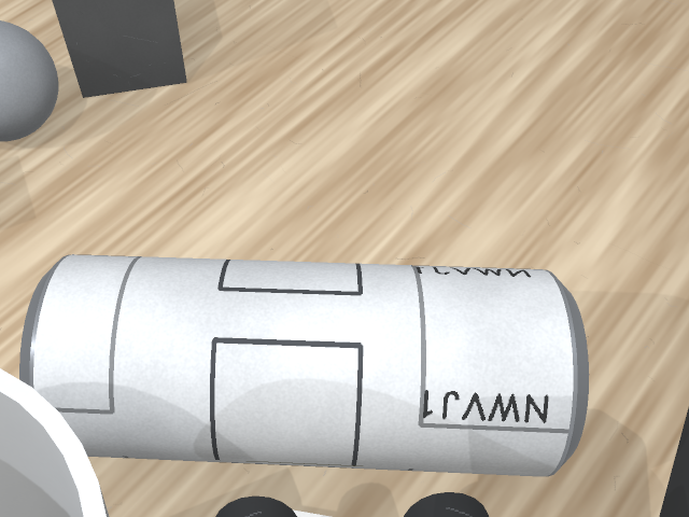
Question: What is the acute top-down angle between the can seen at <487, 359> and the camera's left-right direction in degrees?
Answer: roughly 0°

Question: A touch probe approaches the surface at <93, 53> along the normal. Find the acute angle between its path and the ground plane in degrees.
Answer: roughly 0°

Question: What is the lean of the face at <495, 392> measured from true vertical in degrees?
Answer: roughly 51°

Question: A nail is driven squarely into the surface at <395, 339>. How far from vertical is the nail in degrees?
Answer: roughly 13°

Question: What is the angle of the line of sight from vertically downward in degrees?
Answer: roughly 35°

